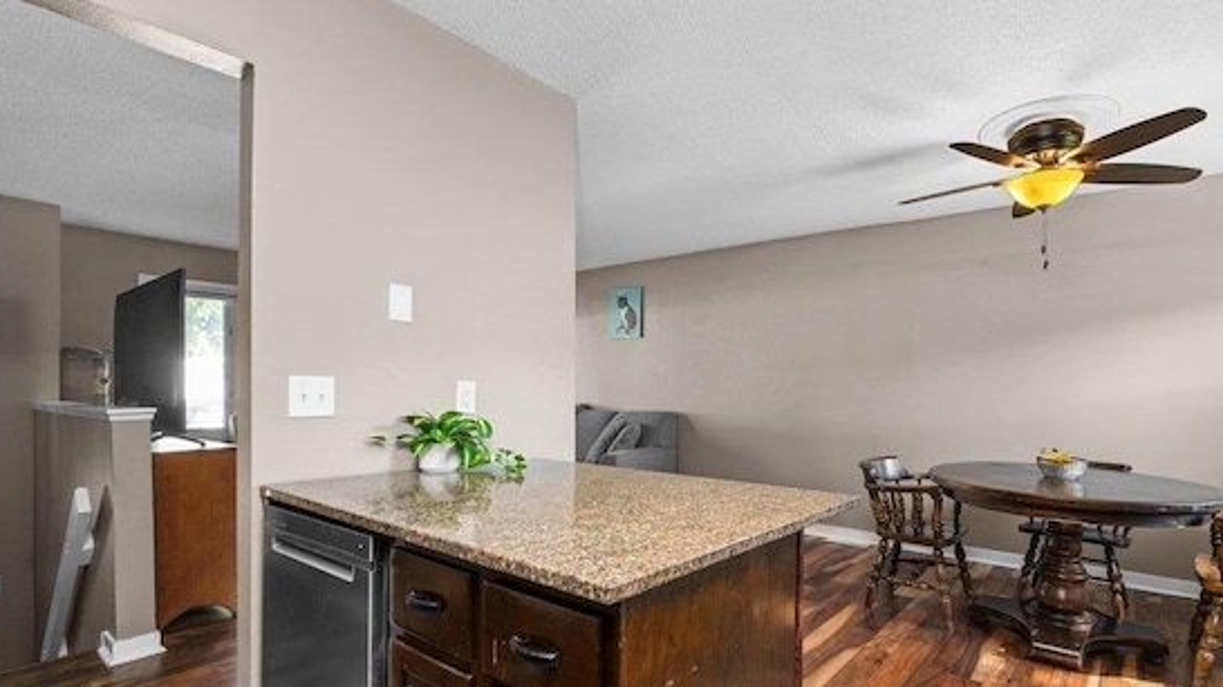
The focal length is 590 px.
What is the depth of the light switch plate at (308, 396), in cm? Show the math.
Opposite edges: (287, 396), (335, 396)
True size ≈ 13.5 cm
Apparent size = 335 - 287 = 48 px
Distance from the camera = focal length × true size / apparent size = 590 × 13.5 / 48 = 165.9 cm
